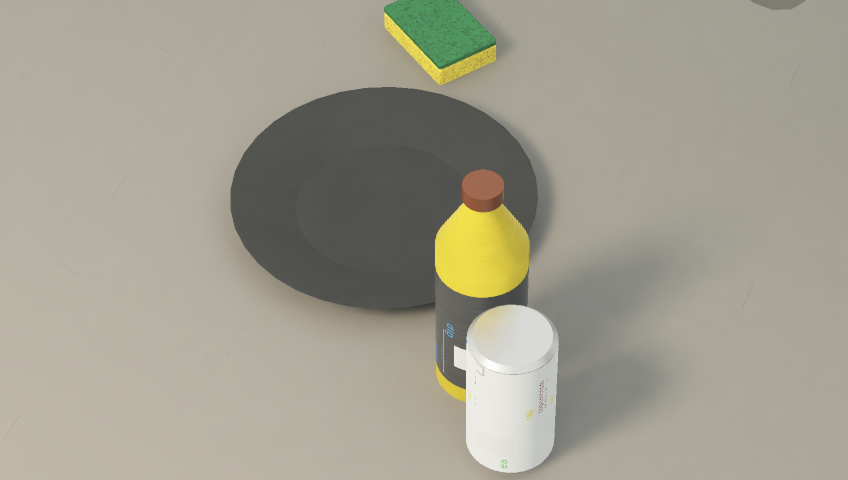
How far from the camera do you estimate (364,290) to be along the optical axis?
2068 millimetres

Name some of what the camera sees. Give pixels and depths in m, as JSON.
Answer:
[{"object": "bottle", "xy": [475, 271], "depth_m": 1.901}, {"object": "can", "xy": [511, 388], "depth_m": 1.883}]

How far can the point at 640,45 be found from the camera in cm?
227.7

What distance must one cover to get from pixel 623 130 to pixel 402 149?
0.611ft

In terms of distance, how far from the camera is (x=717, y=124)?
221.0cm

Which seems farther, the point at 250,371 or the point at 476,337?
the point at 250,371

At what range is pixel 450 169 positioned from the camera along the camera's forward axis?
7.121ft

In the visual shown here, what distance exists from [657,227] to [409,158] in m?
0.214

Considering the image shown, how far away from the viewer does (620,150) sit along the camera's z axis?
2.190 metres

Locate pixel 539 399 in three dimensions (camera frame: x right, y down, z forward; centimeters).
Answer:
(8.3, 11.5, 190.2)

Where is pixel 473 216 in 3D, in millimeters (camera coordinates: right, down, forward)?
(35, -17, 1888)

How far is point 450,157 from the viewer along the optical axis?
2.178m

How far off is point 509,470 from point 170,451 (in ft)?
0.835

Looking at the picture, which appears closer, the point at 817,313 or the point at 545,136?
the point at 817,313

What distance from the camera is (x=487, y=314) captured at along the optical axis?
190.5cm

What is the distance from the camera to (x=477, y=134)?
7.162 ft

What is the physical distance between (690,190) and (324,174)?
0.300m

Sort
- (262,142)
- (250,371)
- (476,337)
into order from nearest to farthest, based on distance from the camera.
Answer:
(476,337) < (250,371) < (262,142)
